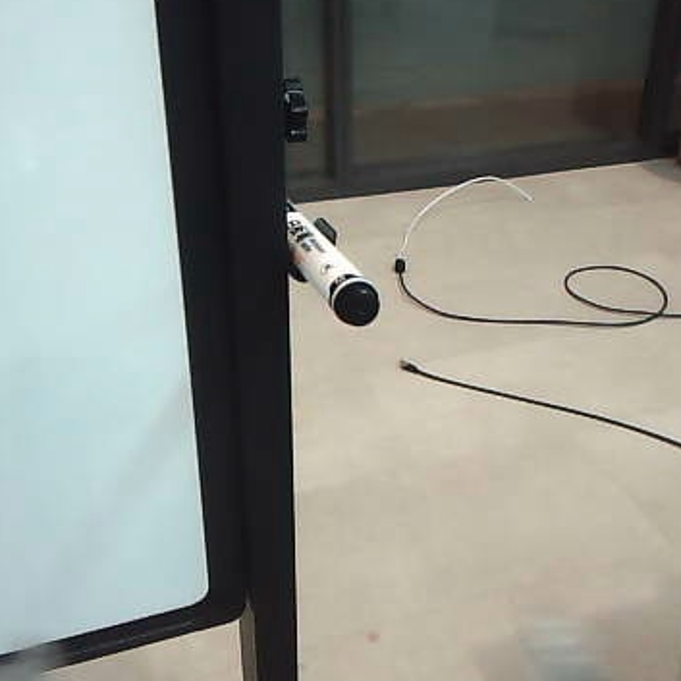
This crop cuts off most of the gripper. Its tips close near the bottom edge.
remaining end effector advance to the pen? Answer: Looking down the gripper's axis, the fingertips are behind the pen by 192mm.
